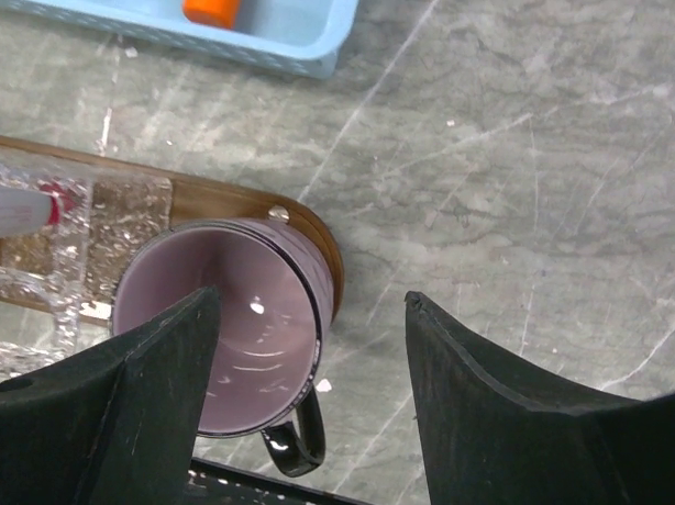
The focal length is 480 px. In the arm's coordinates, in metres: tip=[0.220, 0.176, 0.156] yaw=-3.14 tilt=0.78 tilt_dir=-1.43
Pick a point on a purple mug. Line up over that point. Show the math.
Purple mug: pixel (249, 257)
Going straight down, the gripper lands at: (351, 247)
Offset right in the image ~ -0.051 m
Offset up in the image ~ -0.002 m
Image right, in the arm's axes = (cos(yaw), sin(yaw)) = (cos(-3.14), sin(-3.14)) = (-1.000, -0.002)
Image up, in the arm's axes = (-sin(yaw), cos(yaw)) = (0.002, -1.000)
Move = offset right * image right + offset up * image up = -0.051 * (-1.000, -0.002) + (-0.002) * (0.002, -1.000) = (0.051, 0.002) m
New position = tip + move = (0.220, 0.176) + (0.051, 0.002) = (0.271, 0.178) m
Length of the move = sqrt(0.051**2 + 0.002**2) = 0.051 m
Already lined up (within 0.02 m)? 0.051 >= 0.02, so no
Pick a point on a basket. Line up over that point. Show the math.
Basket: pixel (288, 6)
Going straight down, the gripper lands at: (351, 247)
Offset right in the image ~ -0.039 m
Offset up in the image ~ 0.144 m
Image right, in the arm's axes = (cos(yaw), sin(yaw)) = (cos(-3.14), sin(-3.14)) = (-1.000, -0.002)
Image up, in the arm's axes = (-sin(yaw), cos(yaw)) = (0.002, -1.000)
Move = offset right * image right + offset up * image up = -0.039 * (-1.000, -0.002) + 0.144 * (0.002, -1.000) = (0.039, -0.144) m
New position = tip + move = (0.220, 0.176) + (0.039, -0.144) = (0.259, 0.032) m
Length of the move = sqrt(0.039**2 + (-0.144)**2) = 0.149 m
Already lined up (within 0.02 m)? 0.149 >= 0.02, so no
